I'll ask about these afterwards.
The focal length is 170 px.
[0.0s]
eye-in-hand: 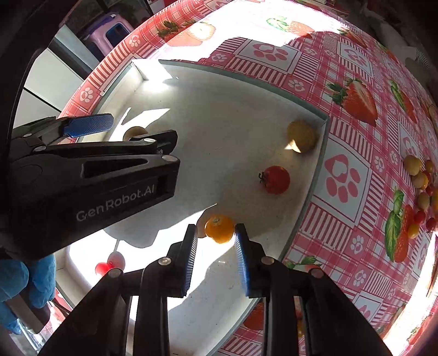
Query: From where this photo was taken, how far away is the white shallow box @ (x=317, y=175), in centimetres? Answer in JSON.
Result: {"estimate_cm": 10.1}
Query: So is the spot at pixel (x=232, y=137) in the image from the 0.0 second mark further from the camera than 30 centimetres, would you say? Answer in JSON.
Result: {"estimate": false}
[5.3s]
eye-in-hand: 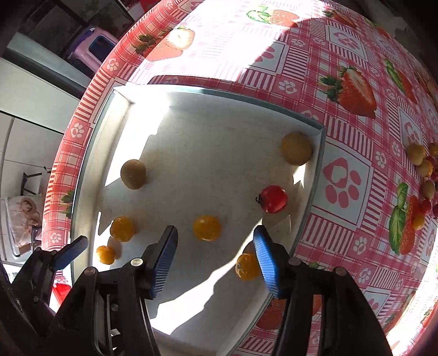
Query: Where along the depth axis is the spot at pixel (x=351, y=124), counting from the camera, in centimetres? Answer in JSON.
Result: {"estimate_cm": 12.2}
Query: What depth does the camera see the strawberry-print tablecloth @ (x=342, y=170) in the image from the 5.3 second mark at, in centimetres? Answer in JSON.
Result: {"estimate_cm": 12.3}
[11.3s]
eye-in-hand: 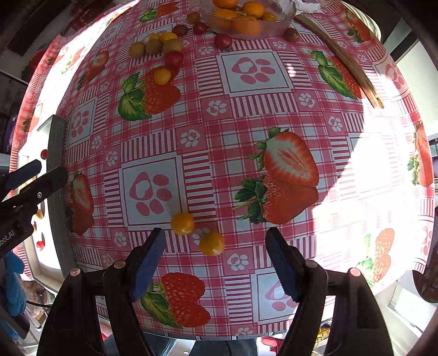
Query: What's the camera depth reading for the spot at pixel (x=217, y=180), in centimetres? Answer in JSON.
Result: {"estimate_cm": 15.3}
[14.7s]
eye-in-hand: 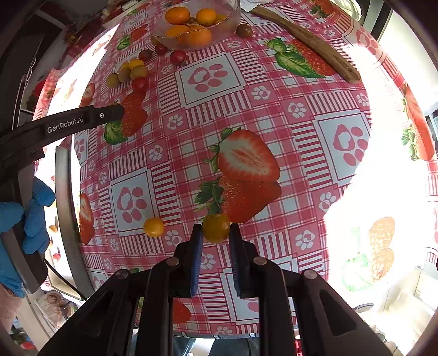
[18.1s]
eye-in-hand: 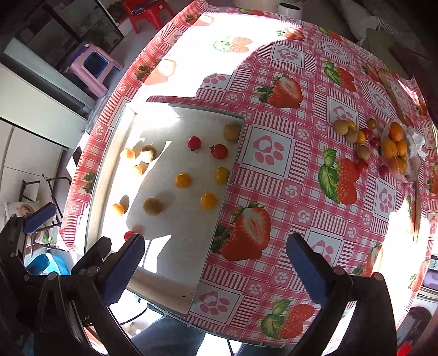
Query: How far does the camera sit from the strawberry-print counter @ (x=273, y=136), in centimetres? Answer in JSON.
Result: {"estimate_cm": 23.5}
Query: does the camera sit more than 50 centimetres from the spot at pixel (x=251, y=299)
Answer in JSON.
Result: {"estimate": false}
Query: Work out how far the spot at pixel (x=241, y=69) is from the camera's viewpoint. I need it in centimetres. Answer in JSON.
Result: {"estimate_cm": 26.3}
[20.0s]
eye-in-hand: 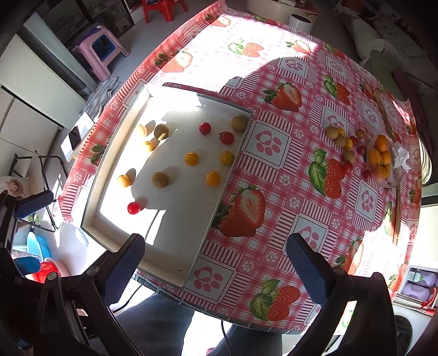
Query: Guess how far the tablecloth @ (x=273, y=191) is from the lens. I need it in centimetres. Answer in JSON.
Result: {"estimate_cm": 25.9}
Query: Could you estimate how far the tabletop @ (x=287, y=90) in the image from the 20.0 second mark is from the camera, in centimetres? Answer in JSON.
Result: {"estimate_cm": 28.5}
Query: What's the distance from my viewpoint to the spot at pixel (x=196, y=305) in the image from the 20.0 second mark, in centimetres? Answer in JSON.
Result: {"estimate_cm": 23.0}
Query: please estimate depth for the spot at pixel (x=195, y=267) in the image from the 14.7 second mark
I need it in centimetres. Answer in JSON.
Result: {"estimate_cm": 7.2}
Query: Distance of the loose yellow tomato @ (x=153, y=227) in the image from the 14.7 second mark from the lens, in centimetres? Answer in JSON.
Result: {"estimate_cm": 15.7}
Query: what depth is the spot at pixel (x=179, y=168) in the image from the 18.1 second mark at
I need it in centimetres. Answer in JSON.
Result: {"estimate_cm": 24.6}
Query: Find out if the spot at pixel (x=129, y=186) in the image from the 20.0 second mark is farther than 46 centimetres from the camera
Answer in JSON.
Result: {"estimate": false}
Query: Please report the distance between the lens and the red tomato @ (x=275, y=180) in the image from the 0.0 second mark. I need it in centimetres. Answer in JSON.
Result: {"estimate_cm": 11.5}
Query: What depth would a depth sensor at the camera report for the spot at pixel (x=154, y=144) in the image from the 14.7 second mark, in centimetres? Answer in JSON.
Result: {"estimate_cm": 18.0}
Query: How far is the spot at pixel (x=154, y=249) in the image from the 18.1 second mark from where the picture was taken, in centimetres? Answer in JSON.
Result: {"estimate_cm": 23.4}
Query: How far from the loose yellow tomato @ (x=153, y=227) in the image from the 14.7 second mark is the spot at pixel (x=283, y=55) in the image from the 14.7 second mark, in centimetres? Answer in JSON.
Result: {"estimate_cm": 24.8}
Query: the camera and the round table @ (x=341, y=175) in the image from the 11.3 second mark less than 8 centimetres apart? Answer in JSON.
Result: {"estimate": false}
